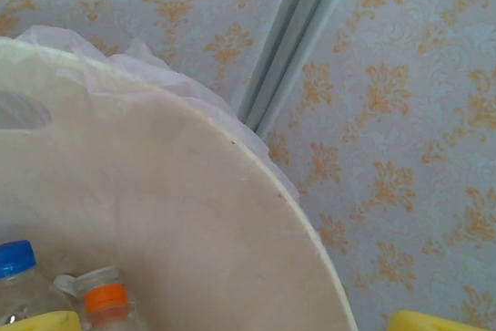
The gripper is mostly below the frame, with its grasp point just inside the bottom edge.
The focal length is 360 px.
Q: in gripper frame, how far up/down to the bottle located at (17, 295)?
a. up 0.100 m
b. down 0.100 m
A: b
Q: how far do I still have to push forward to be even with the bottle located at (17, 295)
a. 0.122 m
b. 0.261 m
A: a
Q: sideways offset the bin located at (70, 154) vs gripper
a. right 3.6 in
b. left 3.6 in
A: b
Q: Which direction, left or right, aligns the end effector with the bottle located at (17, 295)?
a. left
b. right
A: a
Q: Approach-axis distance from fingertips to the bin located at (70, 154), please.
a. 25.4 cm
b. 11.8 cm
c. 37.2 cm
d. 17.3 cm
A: b
